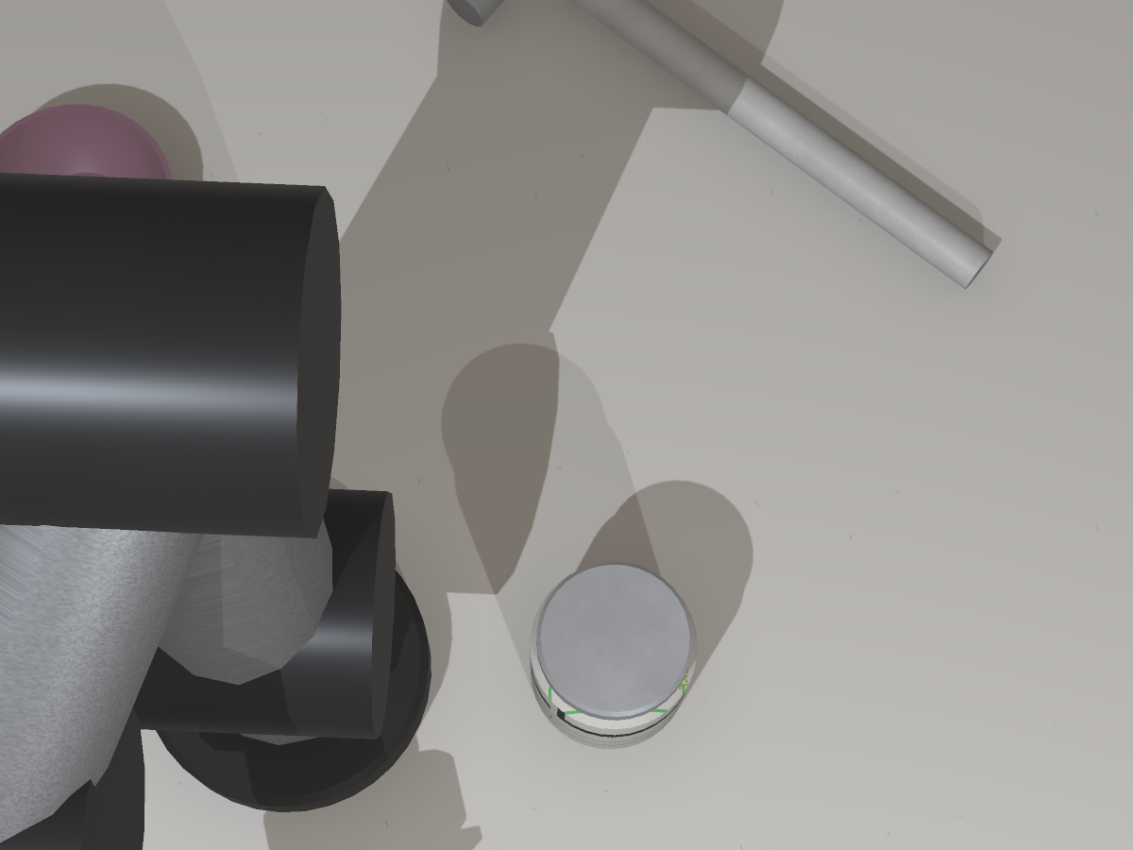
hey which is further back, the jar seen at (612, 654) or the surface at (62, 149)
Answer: surface at (62, 149)
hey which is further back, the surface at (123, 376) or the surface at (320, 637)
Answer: surface at (320, 637)
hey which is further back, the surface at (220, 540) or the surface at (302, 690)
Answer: surface at (302, 690)
